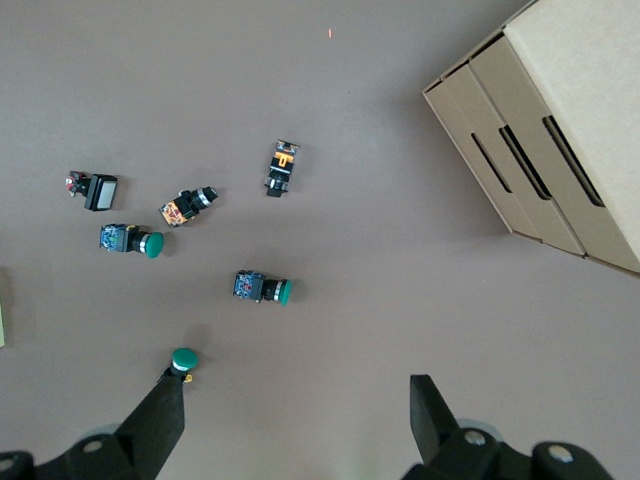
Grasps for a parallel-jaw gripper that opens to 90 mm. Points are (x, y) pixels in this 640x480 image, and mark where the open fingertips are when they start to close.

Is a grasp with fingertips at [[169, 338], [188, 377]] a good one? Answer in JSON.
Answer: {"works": true}

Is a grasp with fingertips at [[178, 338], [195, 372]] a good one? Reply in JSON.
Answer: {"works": true}

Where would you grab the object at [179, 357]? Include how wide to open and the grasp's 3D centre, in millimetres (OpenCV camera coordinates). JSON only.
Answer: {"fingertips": [[176, 338], [190, 374]], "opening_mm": 64, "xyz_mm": [-216, 179, 598]}

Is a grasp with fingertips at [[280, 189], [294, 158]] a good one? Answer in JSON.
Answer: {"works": false, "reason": "too_narrow"}

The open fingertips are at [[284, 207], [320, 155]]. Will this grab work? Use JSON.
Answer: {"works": false, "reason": "misses"}

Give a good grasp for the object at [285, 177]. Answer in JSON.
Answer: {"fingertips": [[265, 166], [299, 174]]}

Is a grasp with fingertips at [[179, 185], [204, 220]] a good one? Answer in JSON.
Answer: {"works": true}

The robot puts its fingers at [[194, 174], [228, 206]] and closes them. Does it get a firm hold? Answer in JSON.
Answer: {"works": true}

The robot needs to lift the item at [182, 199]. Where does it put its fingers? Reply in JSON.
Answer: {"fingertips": [[180, 186], [204, 219]]}

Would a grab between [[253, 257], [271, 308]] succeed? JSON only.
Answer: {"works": true}

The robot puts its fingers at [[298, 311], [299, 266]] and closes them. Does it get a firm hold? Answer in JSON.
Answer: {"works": false, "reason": "misses"}

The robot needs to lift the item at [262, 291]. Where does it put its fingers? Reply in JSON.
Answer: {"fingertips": [[260, 302], [266, 267]]}

